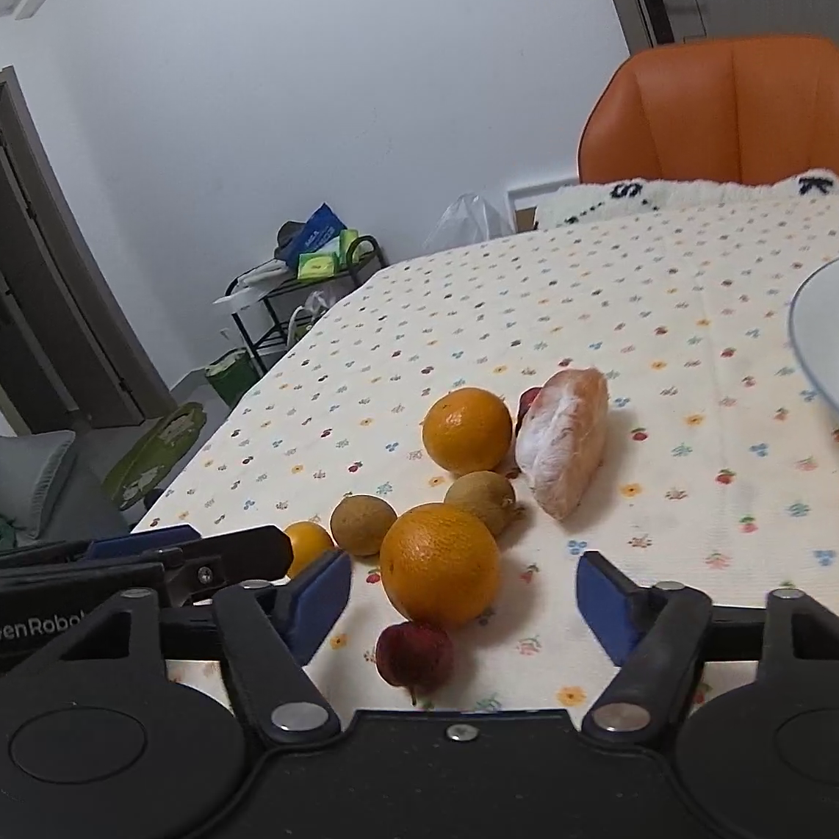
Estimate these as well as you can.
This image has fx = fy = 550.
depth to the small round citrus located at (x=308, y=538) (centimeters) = 21.4
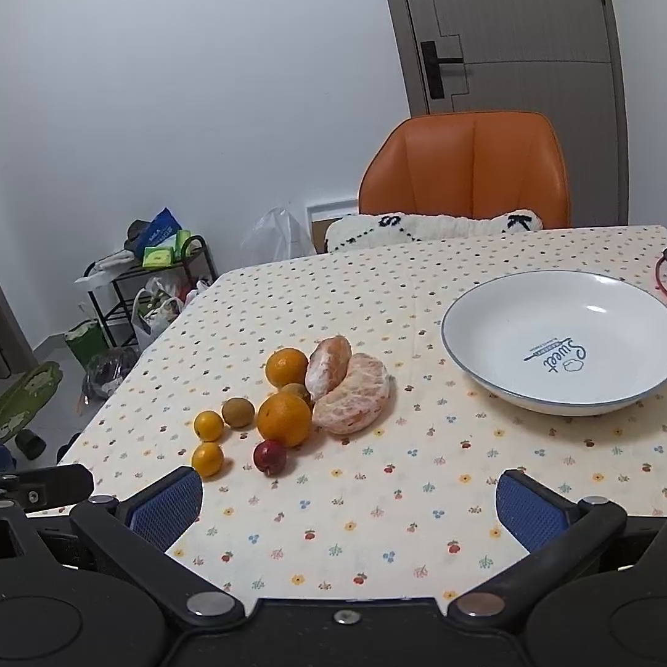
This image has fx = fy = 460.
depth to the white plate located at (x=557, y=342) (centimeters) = 38.7
